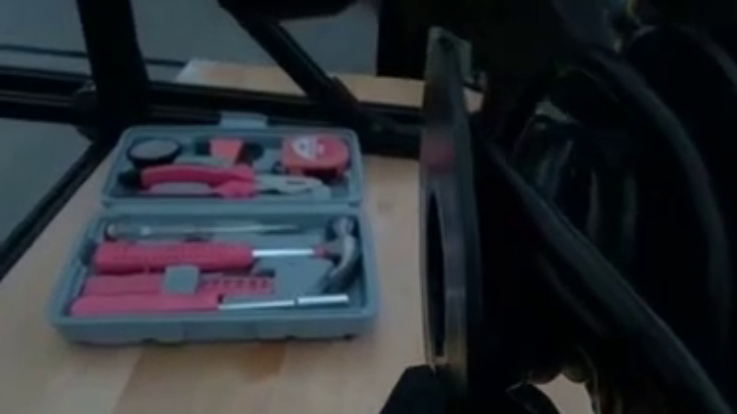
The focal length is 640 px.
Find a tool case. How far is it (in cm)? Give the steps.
Location: (224, 252)
Edge pixels: (82, 232), (367, 224)
Size in the image = √((367 − 82)² + (232 − 224)²) = 285 px
True size ≈ 20.1 cm
Depth = focal length × true size ÷ size in the image = 640 × 20.1 ÷ 285 = 45.1 cm
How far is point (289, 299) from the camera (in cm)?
41.3
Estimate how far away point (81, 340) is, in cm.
38.8
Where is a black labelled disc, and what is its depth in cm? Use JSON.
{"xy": [694, 77], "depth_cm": 10.3}
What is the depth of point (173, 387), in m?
0.375
